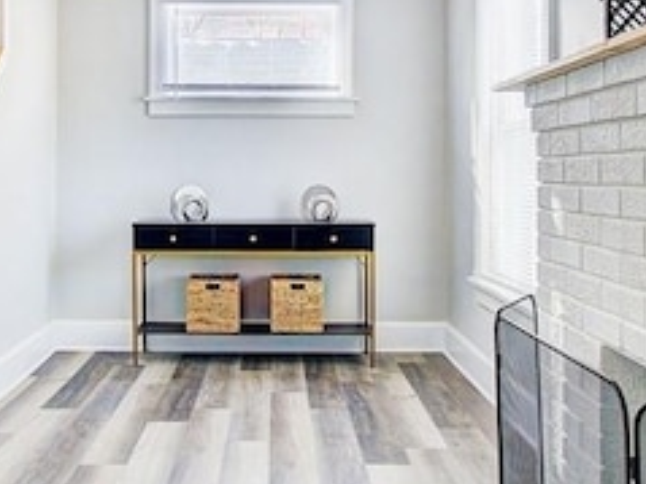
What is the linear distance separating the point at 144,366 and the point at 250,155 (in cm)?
141

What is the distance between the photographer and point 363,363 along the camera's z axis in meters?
5.07

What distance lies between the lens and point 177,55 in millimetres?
5169

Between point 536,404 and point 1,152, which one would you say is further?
point 1,152

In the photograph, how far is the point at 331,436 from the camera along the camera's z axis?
144 inches

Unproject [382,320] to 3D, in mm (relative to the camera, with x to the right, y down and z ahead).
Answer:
(343, 461, 5415)

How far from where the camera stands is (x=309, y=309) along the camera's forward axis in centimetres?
500

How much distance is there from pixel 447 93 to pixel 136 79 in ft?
6.28

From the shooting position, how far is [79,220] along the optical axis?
17.2 ft

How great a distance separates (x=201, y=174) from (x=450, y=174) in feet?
4.97

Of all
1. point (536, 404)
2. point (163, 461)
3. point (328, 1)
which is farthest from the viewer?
point (328, 1)

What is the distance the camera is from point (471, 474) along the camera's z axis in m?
3.25

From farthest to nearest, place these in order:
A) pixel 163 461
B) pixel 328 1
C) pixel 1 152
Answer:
pixel 328 1 > pixel 1 152 > pixel 163 461

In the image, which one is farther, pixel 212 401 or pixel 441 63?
pixel 441 63

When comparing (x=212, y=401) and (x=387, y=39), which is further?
(x=387, y=39)

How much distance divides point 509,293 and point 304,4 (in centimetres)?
224

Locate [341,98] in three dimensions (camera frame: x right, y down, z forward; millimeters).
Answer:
(102, -889, 5248)

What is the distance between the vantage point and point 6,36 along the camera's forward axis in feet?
13.6

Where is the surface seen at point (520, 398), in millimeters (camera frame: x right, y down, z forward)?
(416, 329, 1947)

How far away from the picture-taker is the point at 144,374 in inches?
186

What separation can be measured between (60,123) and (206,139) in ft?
3.00

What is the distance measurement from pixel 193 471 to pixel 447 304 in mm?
2562

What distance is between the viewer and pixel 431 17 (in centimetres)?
527
